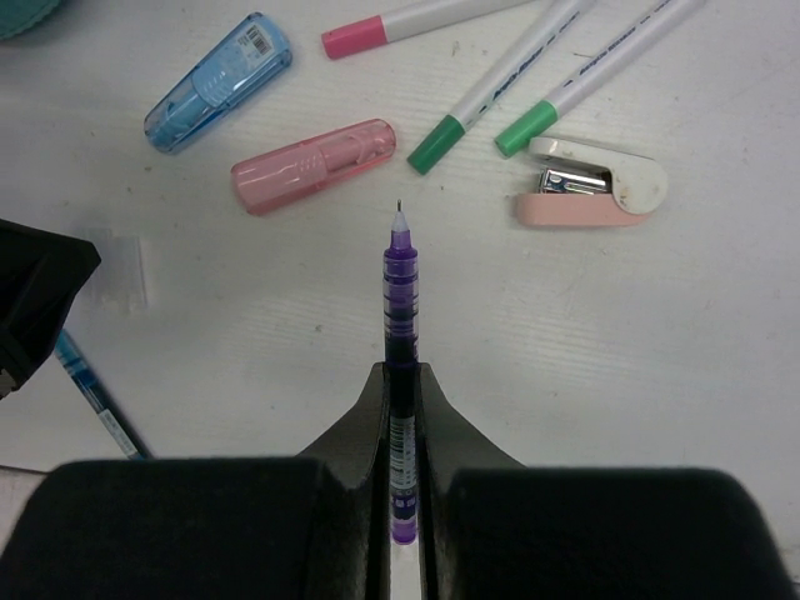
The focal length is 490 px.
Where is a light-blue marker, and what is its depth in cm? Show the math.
Position in the image: (219, 81)
Opposite edges: (154, 145), (280, 29)
Size in pixels = √((280 − 154)² + (145 − 29)²) = 171 px
Real size ≈ 8.5 cm
Depth = focal length × real size ÷ size in pixels = 490 × 8.5 ÷ 171 = 24.4 cm
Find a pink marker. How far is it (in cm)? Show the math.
Position in the image: (315, 166)
Opposite edges: (235, 194), (395, 138)
Size in pixels = √((395 − 235)² + (194 − 138)²) = 170 px
Real size ≈ 8.5 cm
Depth = focal length × real size ÷ size in pixels = 490 × 8.5 ÷ 170 = 24.5 cm
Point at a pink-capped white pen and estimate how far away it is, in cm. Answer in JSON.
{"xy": [400, 23], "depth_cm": 23.4}
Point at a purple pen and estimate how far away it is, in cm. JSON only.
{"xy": [398, 288], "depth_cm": 13.1}
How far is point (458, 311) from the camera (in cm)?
26.8
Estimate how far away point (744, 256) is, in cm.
25.9
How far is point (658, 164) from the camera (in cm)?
22.6
